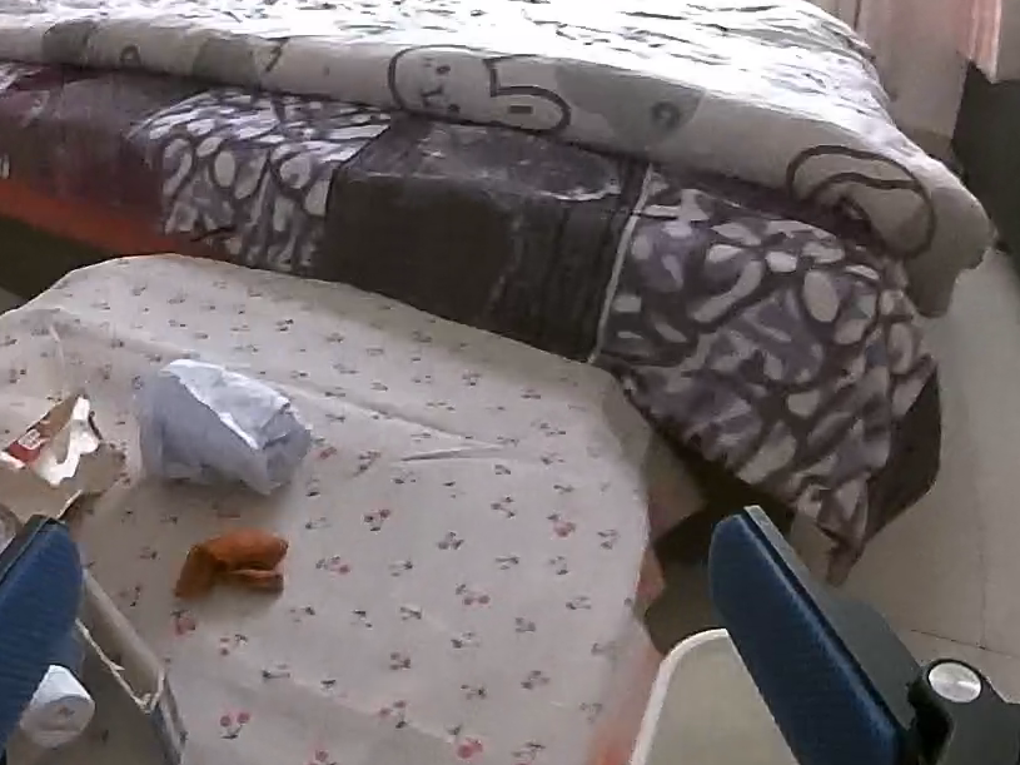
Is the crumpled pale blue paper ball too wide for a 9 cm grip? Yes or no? no
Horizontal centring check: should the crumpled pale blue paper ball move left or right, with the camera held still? right
